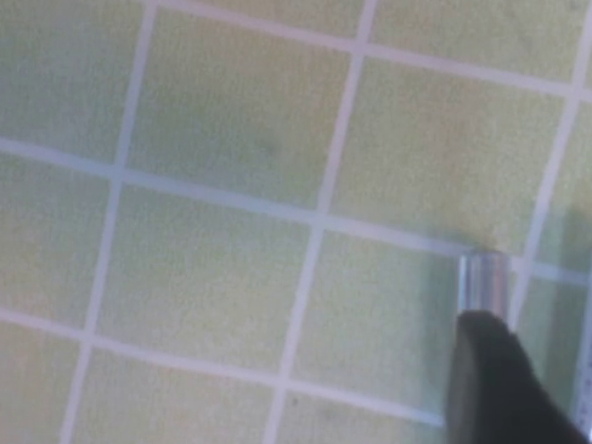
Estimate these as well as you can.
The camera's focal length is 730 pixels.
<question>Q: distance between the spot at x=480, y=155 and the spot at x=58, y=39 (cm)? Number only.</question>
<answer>10.2</answer>
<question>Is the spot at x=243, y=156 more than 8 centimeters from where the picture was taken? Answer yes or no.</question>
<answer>Yes.</answer>
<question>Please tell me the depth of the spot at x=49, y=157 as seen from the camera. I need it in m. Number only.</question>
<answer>0.175</answer>
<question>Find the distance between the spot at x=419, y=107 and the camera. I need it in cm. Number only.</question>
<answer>16.9</answer>
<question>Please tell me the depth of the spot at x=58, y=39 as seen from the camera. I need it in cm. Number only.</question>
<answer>17.2</answer>
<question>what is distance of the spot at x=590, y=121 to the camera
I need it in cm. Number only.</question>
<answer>16.8</answer>
